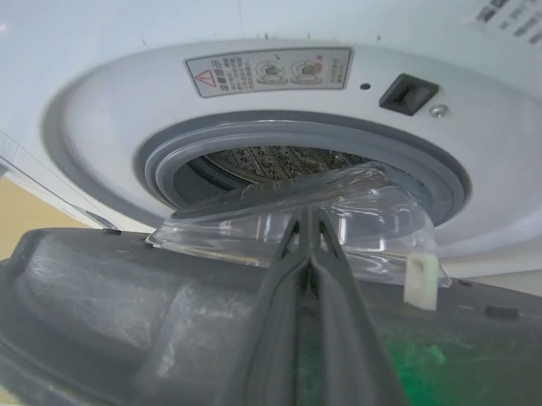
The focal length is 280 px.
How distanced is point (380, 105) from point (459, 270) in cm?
45.3

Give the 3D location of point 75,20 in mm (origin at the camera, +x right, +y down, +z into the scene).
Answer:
(-71, -67, 105)

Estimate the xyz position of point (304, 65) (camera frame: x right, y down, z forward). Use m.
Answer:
(0.016, -0.065, 0.129)

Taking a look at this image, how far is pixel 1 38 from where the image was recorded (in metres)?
0.118

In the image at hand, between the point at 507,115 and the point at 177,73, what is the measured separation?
0.177 m

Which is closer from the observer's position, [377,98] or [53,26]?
[53,26]

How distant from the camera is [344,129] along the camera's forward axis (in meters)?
0.171

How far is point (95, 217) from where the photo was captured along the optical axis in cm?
43.5

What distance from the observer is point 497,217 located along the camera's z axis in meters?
0.261

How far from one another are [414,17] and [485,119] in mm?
98

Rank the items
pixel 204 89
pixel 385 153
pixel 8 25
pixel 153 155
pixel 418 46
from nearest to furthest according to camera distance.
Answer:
1. pixel 418 46
2. pixel 8 25
3. pixel 204 89
4. pixel 385 153
5. pixel 153 155

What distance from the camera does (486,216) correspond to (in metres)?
0.263

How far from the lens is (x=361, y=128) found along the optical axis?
0.168 metres

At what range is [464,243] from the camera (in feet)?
1.125

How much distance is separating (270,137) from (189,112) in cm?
5.1

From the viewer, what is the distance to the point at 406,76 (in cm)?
12.5

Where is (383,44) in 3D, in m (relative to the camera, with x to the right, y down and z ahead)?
(0.040, -0.057, 0.093)

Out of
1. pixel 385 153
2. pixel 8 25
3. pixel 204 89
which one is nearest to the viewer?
pixel 8 25

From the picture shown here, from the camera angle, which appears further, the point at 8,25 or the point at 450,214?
the point at 450,214

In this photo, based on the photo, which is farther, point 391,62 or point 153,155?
point 153,155

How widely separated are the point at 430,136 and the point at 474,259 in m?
0.336

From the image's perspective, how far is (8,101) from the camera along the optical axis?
16.5 centimetres

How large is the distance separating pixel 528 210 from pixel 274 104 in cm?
26.0
